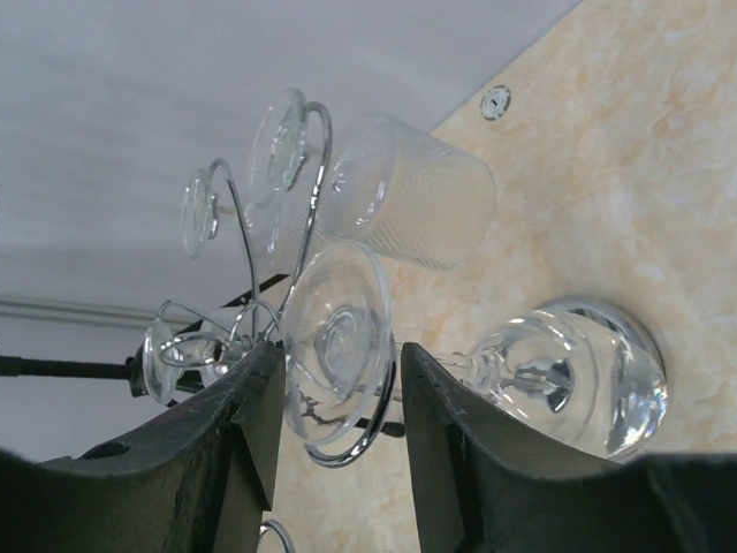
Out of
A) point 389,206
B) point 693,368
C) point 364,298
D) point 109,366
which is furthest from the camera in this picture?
point 109,366

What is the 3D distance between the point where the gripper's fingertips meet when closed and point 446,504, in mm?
75

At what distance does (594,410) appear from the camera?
0.408m

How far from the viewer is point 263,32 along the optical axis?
0.497 meters

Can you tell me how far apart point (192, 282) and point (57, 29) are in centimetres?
53.2

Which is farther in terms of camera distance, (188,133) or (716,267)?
(188,133)

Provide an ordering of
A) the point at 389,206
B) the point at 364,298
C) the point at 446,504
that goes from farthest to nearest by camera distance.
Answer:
1. the point at 389,206
2. the point at 364,298
3. the point at 446,504

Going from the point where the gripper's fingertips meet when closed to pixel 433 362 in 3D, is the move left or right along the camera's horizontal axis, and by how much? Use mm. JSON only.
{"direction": "right", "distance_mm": 24}

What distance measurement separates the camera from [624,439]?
39.8 cm

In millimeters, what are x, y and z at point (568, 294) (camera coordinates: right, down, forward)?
(187, 17, 472)

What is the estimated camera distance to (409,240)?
0.256m

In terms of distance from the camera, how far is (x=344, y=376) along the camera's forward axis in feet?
0.528

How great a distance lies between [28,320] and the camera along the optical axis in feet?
2.860

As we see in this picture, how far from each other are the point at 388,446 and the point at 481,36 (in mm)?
489

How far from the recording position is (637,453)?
0.402 meters

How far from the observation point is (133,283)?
0.892 metres

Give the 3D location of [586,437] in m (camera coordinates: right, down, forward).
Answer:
(0.178, 0.131, 0.410)

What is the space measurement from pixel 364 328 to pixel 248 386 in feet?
0.204

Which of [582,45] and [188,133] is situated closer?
[582,45]

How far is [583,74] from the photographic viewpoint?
50.1cm

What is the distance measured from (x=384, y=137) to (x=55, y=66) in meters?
0.436

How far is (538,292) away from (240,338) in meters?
0.339

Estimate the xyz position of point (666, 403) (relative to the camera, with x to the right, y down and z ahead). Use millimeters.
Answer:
(233, 100, 393)

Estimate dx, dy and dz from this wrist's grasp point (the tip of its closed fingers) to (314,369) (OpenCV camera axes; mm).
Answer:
(-10, 11, 23)

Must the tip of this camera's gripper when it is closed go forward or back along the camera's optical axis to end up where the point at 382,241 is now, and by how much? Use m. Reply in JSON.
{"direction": "forward", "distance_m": 0.098}

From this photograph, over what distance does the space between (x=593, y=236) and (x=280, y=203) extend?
34.4cm

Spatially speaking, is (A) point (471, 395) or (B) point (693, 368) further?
(B) point (693, 368)
